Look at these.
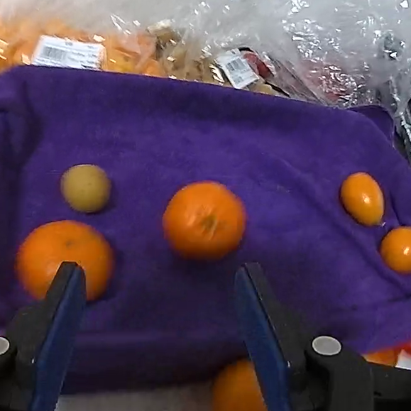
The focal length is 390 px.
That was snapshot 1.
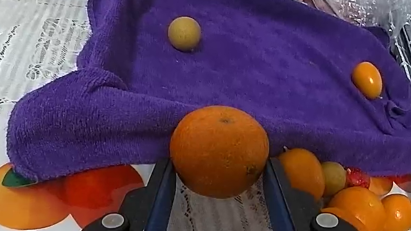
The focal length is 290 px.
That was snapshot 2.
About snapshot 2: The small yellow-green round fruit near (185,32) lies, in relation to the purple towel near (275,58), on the left side of it in the image.
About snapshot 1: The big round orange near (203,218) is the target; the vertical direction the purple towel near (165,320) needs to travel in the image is up.
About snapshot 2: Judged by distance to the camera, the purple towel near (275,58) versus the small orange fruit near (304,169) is farther.
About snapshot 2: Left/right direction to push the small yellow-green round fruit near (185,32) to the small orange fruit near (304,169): right.
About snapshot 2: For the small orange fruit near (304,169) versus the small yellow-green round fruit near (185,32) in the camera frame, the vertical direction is down.
